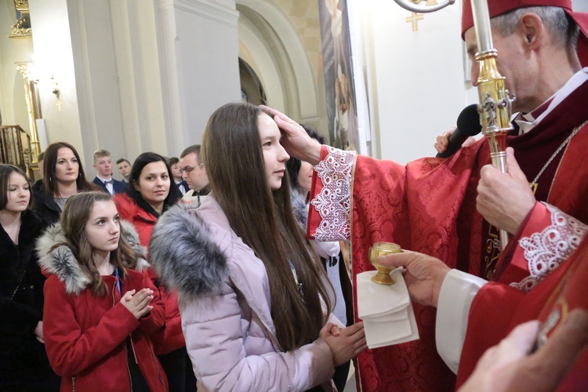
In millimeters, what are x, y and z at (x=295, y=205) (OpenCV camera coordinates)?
(5, 41, 2080)

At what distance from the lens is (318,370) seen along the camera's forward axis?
1.52 meters

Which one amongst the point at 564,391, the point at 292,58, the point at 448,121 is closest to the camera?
the point at 564,391

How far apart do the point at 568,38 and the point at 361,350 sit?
121cm

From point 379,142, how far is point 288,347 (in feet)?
12.0

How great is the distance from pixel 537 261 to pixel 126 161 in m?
7.42

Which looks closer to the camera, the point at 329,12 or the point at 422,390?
the point at 422,390

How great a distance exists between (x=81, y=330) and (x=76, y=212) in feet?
2.03

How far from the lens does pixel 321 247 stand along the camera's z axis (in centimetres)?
225

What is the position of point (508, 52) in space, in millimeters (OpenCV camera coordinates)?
(656, -437, 1386)

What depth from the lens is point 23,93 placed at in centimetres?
1271

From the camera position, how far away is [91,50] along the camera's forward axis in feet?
25.0

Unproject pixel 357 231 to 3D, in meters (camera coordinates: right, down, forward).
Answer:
(0.24, 0.14, 1.73)

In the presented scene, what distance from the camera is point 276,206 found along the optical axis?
1.76m

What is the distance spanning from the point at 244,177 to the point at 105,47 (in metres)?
7.28

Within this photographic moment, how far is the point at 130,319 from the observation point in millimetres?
2068

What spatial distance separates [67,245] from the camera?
2.27 metres

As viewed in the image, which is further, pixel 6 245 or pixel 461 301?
pixel 6 245

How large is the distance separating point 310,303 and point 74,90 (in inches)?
289

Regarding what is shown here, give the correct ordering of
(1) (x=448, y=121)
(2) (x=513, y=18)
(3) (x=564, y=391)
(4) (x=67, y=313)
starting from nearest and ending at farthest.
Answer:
(3) (x=564, y=391) < (2) (x=513, y=18) < (4) (x=67, y=313) < (1) (x=448, y=121)

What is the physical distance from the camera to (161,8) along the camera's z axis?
24.2 ft

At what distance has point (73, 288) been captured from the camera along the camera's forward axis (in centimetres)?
208

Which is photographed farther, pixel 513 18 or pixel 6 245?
pixel 6 245
